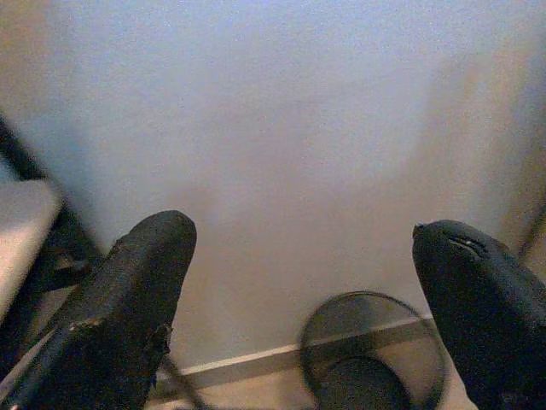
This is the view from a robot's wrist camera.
<question>Find the distance between the bin at (370, 358) and the camera. Say it as you would aloud.</question>
<answer>eighty-four centimetres</answer>
<question>what's the real distance the bin at (370, 358) to the spot at (229, 103)
Say it as you would aloud.</question>
<answer>sixty-nine centimetres</answer>
<question>What's the depth of the spot at (459, 267) in this frame? Say it as you would aloud.</question>
<answer>eight centimetres</answer>
<question>what is distance of the spot at (229, 103) to the camera
Say it as you would aloud.</question>
<answer>forty-three centimetres</answer>
<question>Compute the depth of the spot at (237, 360) in camera coordinates. Say it as you would aloud.</question>
<answer>eighty-two centimetres</answer>
